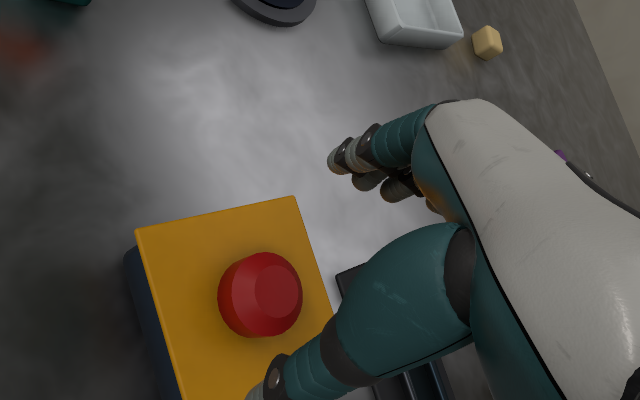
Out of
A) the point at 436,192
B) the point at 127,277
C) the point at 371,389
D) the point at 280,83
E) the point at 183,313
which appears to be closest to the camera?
the point at 436,192

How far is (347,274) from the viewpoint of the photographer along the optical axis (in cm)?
36.4

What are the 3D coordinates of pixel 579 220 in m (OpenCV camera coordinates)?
(0.047, 0.004, 0.080)

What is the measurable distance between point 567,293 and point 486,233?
21 mm

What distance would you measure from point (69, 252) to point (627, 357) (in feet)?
0.855

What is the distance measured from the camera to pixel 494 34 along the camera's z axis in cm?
63.8

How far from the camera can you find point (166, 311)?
0.731ft

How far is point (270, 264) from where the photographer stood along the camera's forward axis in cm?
24.1

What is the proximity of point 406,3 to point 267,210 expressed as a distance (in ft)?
1.326

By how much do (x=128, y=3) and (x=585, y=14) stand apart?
11.827 ft

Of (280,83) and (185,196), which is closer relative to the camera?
(185,196)

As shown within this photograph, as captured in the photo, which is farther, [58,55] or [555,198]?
[58,55]

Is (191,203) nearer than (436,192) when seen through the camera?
No

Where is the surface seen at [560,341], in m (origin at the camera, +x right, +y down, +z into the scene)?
(0.038, 0.022, 0.069)

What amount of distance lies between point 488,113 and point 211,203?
22.7 cm

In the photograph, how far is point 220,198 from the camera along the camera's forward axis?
12.48 inches

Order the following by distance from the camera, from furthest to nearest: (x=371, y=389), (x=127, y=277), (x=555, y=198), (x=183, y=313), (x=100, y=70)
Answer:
(x=371, y=389), (x=100, y=70), (x=127, y=277), (x=183, y=313), (x=555, y=198)

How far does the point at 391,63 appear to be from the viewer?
507 millimetres

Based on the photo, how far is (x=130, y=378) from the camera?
248 millimetres

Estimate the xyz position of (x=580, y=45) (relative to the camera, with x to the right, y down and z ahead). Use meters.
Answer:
(0.603, -0.358, 1.024)

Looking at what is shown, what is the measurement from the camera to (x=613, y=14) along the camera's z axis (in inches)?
117.10

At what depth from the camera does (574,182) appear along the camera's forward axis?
94 millimetres

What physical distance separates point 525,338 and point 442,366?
363mm
